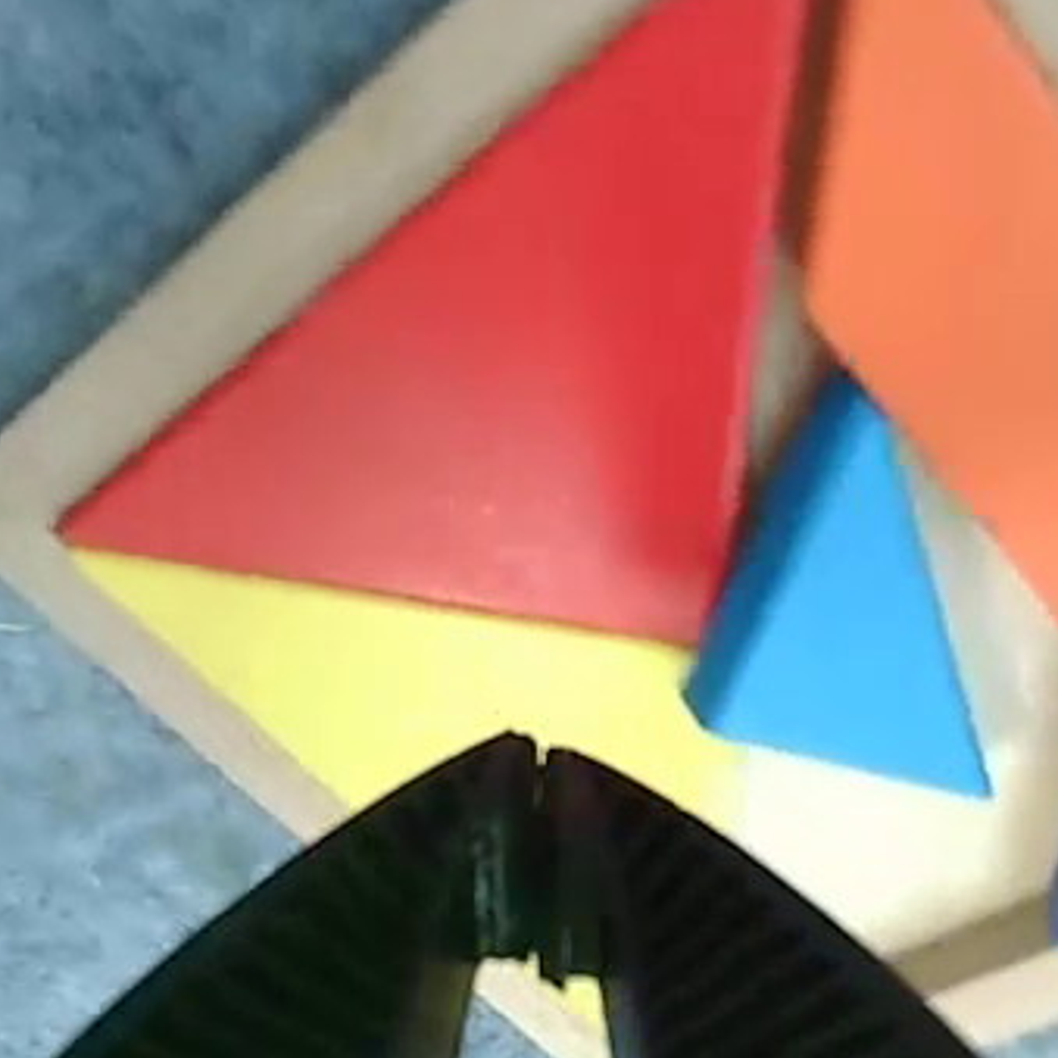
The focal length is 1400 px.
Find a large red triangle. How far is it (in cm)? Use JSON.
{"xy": [497, 422], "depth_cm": 12.7}
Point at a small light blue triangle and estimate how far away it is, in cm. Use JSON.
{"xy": [825, 656], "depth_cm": 13.2}
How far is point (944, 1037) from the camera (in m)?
0.09
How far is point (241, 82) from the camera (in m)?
0.12
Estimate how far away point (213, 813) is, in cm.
17.5
